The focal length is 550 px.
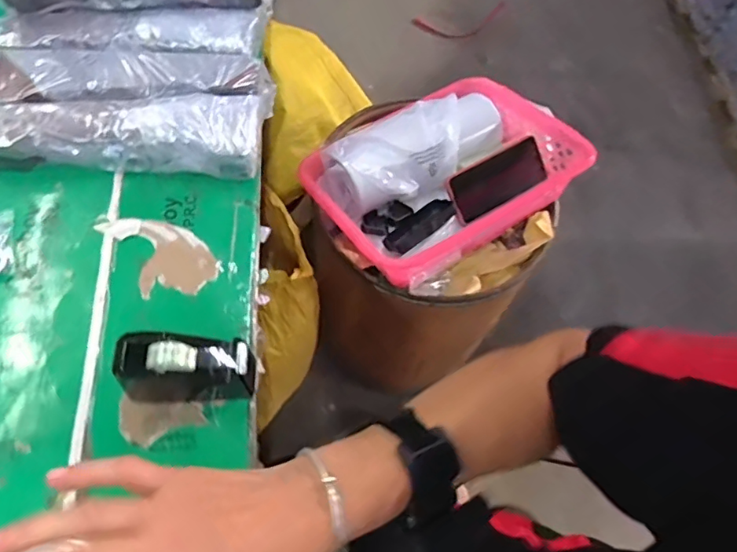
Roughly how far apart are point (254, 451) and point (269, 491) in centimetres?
17.5

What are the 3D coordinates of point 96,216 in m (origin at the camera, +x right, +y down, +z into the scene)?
(-0.293, -0.064, 0.564)

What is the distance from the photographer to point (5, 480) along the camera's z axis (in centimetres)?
44.0

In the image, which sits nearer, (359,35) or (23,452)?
(23,452)

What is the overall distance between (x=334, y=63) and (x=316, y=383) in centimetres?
63.1

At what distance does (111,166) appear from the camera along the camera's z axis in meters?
0.579

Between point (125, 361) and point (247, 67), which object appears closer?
point (125, 361)

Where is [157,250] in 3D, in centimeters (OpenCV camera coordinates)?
(-22.0, -2.7, 55.1)

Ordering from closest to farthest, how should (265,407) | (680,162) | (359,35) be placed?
1. (265,407)
2. (680,162)
3. (359,35)

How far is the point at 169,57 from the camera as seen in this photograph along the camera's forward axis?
600mm

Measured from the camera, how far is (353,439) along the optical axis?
34.7 cm

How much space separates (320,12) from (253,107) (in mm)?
1697

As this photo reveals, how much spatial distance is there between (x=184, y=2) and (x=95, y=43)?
0.386 feet

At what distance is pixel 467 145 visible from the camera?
843 mm

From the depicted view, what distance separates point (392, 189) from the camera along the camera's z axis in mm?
760

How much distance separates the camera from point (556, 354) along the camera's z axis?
384 millimetres

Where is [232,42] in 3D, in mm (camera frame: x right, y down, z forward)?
(-158, -270, 620)

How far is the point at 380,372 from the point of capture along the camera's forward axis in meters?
1.021

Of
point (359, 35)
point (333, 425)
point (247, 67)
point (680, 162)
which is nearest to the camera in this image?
point (247, 67)

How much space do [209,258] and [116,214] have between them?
11.5cm

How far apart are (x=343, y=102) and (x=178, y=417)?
70.9cm

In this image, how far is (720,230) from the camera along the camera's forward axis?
1400mm

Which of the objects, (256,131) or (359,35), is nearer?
(256,131)
